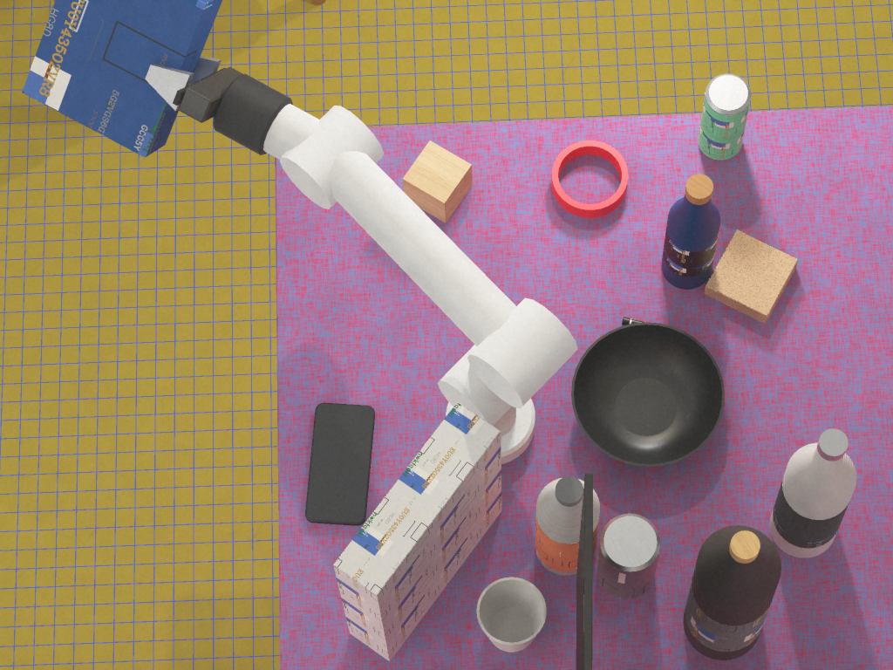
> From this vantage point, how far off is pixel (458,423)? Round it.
About 2.7 m.
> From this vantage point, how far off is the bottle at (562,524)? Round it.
About 2.8 m.
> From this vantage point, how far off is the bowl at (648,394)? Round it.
About 3.0 m.
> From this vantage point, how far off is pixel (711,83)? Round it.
About 3.0 m.
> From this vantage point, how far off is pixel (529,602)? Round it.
About 2.9 m.
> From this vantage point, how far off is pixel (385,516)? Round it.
About 2.7 m.
